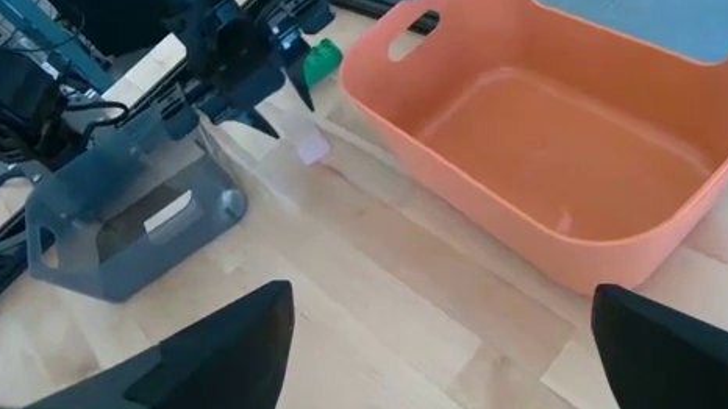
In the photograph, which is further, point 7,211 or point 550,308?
point 7,211

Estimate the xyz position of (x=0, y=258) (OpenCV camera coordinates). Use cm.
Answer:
(-40.3, 6.1, 58.0)

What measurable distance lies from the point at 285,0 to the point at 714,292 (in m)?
0.390

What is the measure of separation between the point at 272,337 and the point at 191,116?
0.379 metres

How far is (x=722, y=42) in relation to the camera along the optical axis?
1388 mm

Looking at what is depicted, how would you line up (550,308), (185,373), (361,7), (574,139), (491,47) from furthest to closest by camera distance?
(361,7)
(491,47)
(574,139)
(550,308)
(185,373)

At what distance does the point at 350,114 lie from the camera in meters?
0.537

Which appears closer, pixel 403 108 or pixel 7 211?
pixel 403 108

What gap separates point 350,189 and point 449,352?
0.613 ft

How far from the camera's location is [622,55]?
368 mm

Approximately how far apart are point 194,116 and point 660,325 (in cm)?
42.0

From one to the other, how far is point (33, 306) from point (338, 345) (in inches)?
14.56

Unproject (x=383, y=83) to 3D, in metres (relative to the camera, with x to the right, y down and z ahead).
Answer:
(0.018, -0.104, 0.439)

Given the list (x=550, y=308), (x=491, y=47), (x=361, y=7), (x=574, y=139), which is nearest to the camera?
(x=550, y=308)

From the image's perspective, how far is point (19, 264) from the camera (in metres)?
0.591

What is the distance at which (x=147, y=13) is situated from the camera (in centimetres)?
230.8

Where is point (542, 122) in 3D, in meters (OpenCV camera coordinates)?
(0.157, -0.072, 0.433)

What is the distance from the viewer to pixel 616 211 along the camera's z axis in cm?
36.5

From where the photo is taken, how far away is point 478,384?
337mm

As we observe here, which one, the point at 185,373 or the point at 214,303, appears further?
the point at 214,303

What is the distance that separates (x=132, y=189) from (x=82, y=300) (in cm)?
13.2

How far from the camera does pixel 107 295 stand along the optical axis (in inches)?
19.41

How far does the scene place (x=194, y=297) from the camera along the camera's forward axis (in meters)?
0.478
